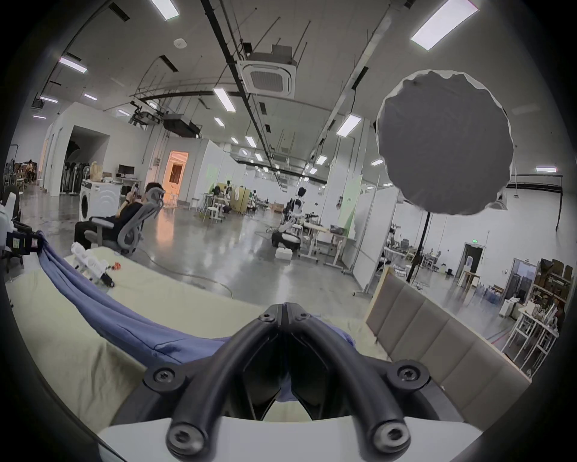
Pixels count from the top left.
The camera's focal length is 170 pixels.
What's nearer the camera in this picture, the spot at <315, 269> or the spot at <280, 280>?
the spot at <280, 280>
I need to know which of the spot at <161, 162> and the spot at <363, 207> is farther from the camera.
the spot at <161, 162>
Find the depth of the spot at <391, 155>.
0.78 metres
Of the spot at <229, 138> and the spot at <364, 225>, which has the smaller depth?
the spot at <364, 225>
